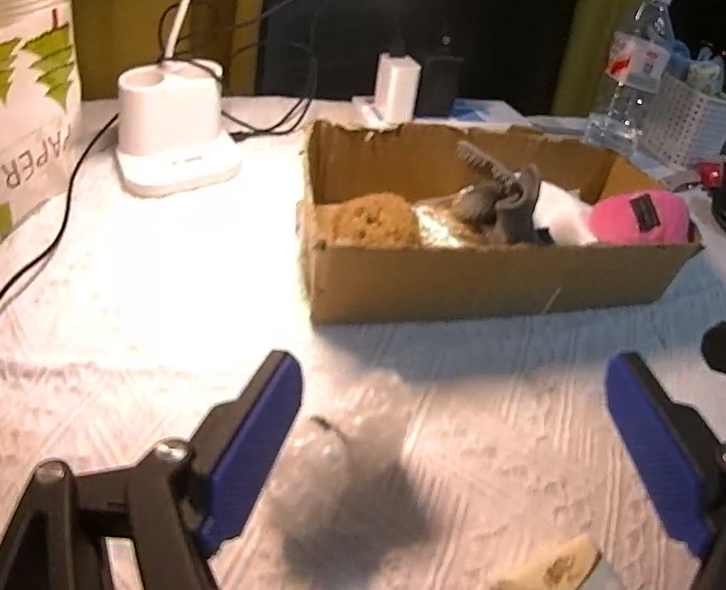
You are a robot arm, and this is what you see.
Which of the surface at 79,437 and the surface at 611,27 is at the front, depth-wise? The surface at 79,437.
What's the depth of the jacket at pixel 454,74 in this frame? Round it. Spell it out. Not visible.
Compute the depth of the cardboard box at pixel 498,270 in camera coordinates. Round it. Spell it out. Twenty-four centimetres.
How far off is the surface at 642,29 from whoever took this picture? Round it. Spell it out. Thirty-six centimetres.
